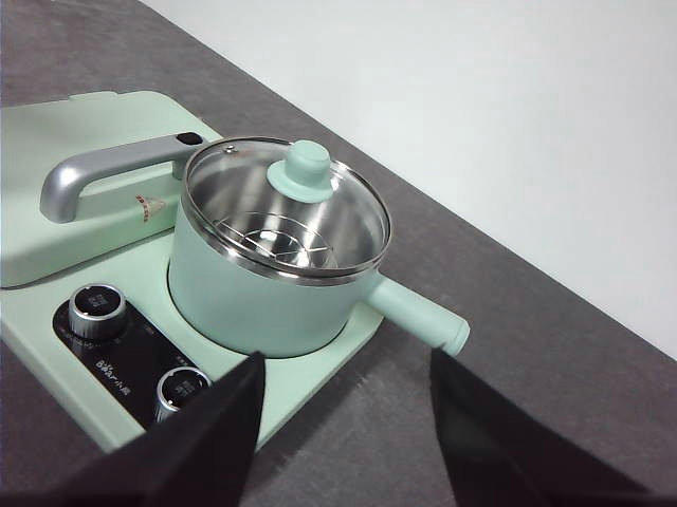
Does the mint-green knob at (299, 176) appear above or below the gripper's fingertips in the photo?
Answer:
above
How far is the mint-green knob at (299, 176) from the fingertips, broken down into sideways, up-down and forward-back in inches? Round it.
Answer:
1 in left, 0 in up, 9 in forward
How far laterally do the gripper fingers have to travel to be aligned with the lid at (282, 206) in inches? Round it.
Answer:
2 in left
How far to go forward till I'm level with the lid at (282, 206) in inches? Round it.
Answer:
11 in
